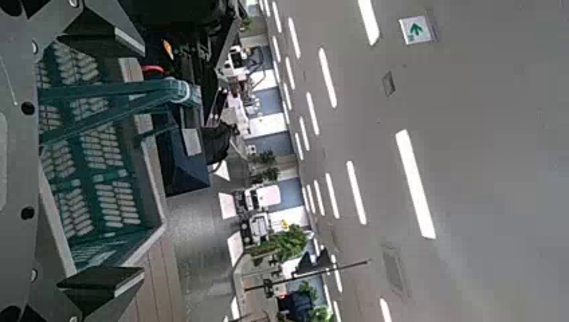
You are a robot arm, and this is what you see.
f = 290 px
the crate wall at column 94, row 201 z distance from camera: 37.1 centimeters.
Euclidean the crate wall at column 94, row 201–the spot at column 129, row 163: 6.6 centimeters.
depth of the spot at column 138, row 141: 37.8 centimeters.
